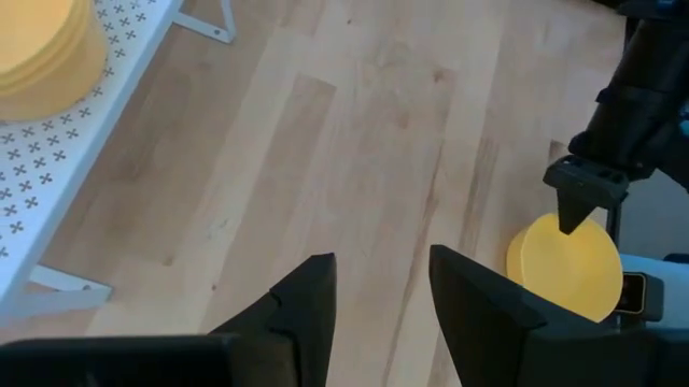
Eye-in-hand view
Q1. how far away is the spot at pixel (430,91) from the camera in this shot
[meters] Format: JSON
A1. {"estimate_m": 0.431}

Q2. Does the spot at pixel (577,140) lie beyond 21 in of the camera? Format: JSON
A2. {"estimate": false}

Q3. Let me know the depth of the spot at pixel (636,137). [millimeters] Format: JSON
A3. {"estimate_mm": 286}

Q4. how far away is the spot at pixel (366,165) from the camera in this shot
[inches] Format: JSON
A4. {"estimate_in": 15.5}

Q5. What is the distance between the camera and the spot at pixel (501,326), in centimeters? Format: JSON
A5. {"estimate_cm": 6.5}

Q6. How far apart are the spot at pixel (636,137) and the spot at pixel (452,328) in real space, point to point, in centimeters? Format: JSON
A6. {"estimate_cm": 30.3}

